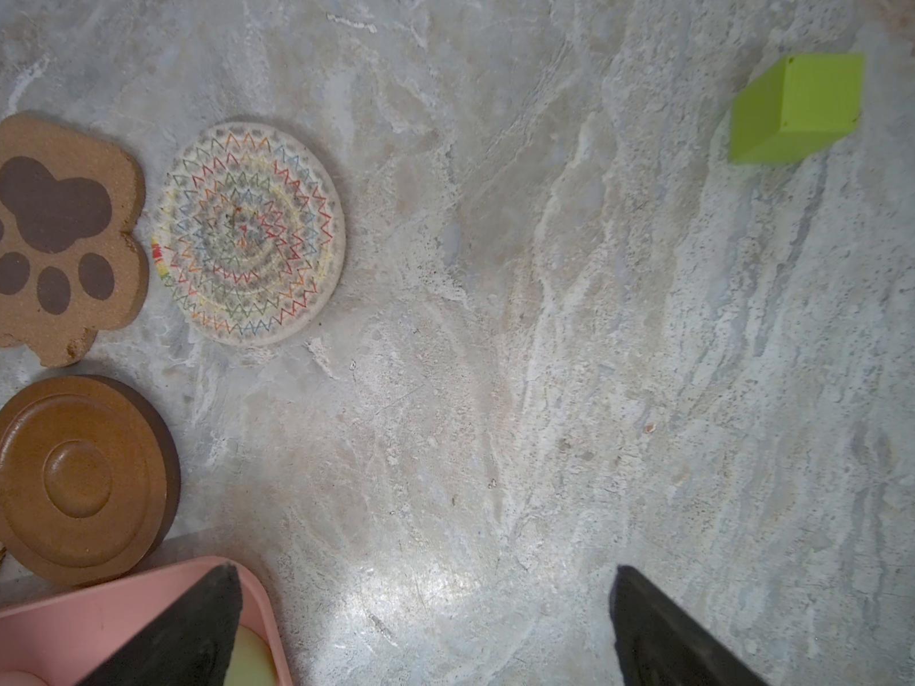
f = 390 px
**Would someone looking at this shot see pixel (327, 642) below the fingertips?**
Yes.

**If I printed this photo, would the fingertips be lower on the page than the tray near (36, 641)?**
No.

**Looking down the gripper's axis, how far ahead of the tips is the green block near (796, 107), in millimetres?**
128 millimetres.

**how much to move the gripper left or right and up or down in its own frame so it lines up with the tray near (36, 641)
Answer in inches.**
In the gripper frame, pointing the fingers straight at the tray near (36, 641) calls for a shift of 9.0 inches to the left and 6.0 inches down.

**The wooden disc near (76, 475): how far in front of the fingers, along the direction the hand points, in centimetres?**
Roughly 10.8 centimetres ahead of the tips.

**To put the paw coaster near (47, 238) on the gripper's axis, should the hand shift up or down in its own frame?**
In the gripper's frame, the vertical direction toward the paw coaster near (47, 238) is up.

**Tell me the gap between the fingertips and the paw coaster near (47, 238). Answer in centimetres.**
About 26.8 centimetres.

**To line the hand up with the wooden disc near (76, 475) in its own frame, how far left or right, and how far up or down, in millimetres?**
The sideways and vertical offset from the gripper's axis to the wooden disc near (76, 475) is 200 millimetres to the left and 66 millimetres down.

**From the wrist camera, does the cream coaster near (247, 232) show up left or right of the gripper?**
Hmm, left.

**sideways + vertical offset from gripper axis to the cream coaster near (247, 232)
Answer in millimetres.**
It's 94 millimetres to the left and 53 millimetres up in the gripper's frame.

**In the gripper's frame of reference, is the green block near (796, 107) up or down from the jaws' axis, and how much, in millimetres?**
The up/down offset of the green block near (796, 107) from the tool axis, in the gripper's own frame, is 105 millimetres up.

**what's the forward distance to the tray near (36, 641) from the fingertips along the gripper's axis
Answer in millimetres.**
Looks like 71 millimetres.

